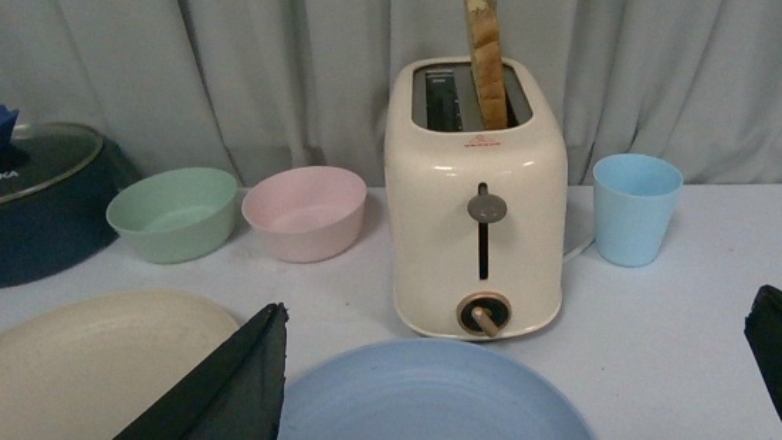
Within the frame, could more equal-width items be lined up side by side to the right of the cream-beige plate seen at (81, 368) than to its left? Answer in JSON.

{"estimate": "yes"}

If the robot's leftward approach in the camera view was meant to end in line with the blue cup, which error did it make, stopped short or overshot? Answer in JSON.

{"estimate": "overshot"}

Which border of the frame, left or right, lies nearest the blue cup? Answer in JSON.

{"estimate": "right"}

